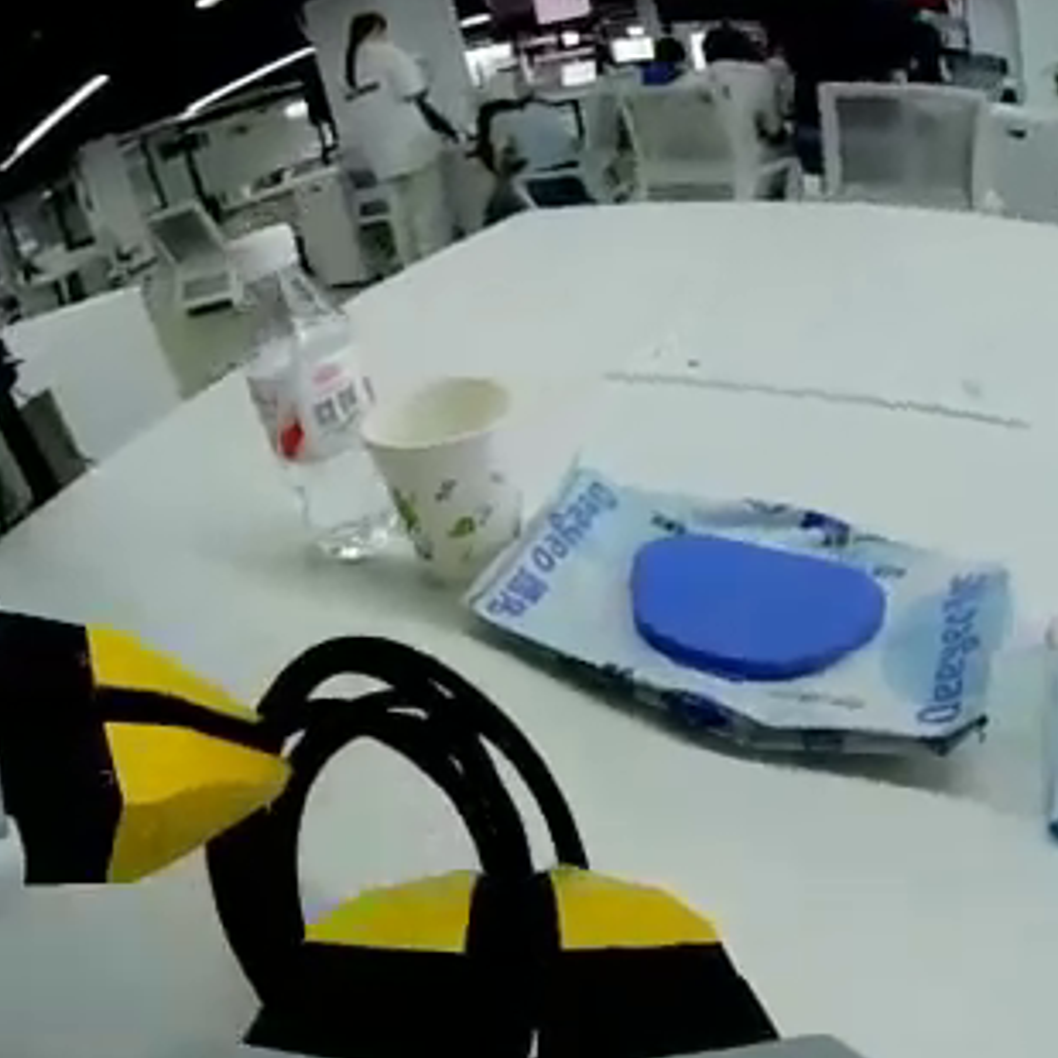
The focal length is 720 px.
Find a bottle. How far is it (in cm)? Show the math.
Pixel: (306, 371)
Edge pixels: (259, 410), (364, 379)
Apparent size = sqrt((364 - 259)^2 + (410 - 379)^2) = 109 px
Real size ≈ 5.4 cm
Depth = focal length * real size / apparent size = 720 * 5.4 / 109 = 35.7 cm
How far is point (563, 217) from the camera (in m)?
1.023
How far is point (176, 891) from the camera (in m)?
0.236
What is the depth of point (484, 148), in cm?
299.7
